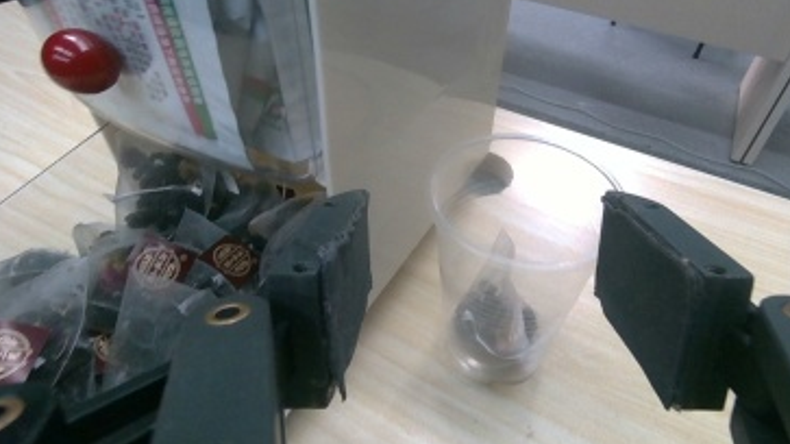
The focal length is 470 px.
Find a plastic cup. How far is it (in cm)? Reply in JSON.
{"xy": [516, 190], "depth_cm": 18.9}
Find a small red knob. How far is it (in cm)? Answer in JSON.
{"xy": [81, 59], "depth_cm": 12.5}
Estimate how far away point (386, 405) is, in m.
0.20
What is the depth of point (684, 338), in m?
0.07
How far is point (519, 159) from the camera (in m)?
0.18
